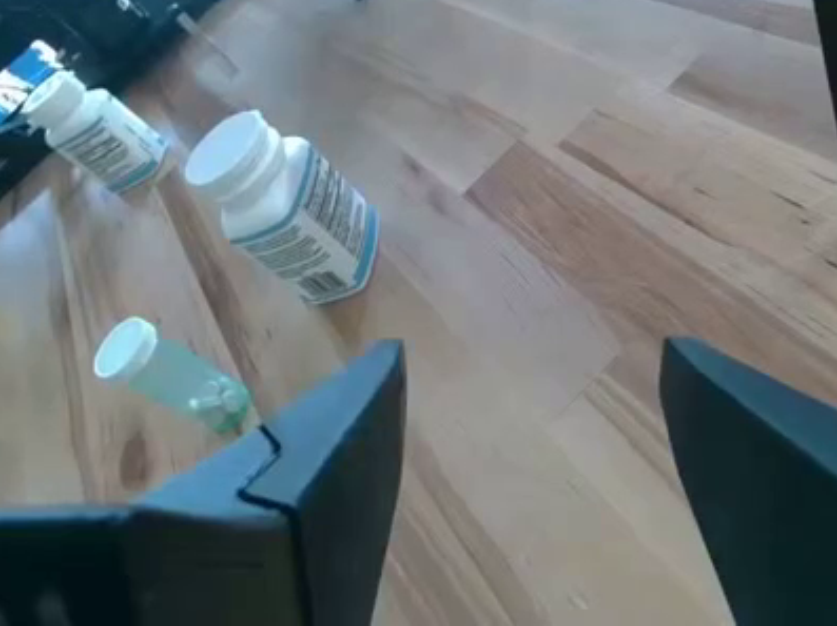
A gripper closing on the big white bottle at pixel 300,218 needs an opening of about 5.2 cm.
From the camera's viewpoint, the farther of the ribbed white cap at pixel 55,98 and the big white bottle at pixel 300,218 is the ribbed white cap.
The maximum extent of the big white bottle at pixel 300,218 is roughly 9.2 cm.
